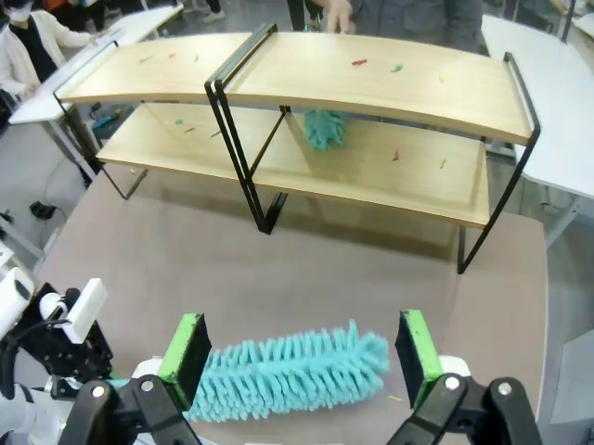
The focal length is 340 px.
the surface at [561, 283] z-depth ... 127.8 cm
the duster @ [289, 375] or the surface at [436, 251] in front ... The duster @ [289, 375]
the surface at [229, 368] distance from viewpoint ... 37.7 cm
distance from camera to the surface at [52, 99] ... 129.7 cm
the surface at [200, 279] depth from viewpoint ... 65.5 cm
